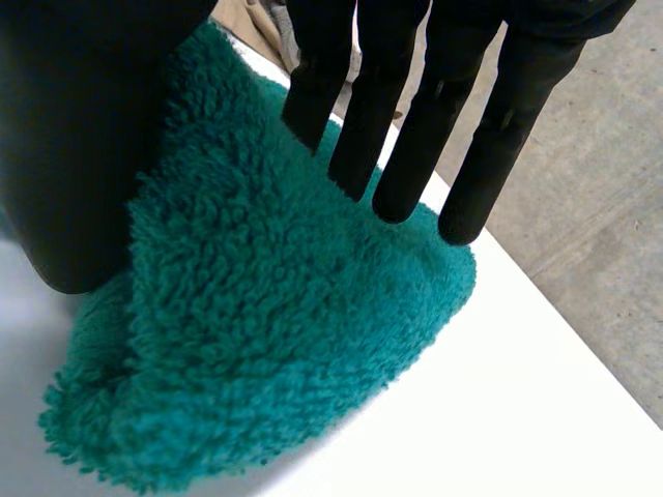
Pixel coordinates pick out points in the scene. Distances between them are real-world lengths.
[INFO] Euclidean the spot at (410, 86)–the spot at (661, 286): 52.0 cm
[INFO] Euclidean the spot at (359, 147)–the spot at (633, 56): 62.5 cm
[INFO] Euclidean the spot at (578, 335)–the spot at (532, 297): 11.5 cm
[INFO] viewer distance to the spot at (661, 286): 50.9 cm
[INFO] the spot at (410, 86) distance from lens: 78.2 cm
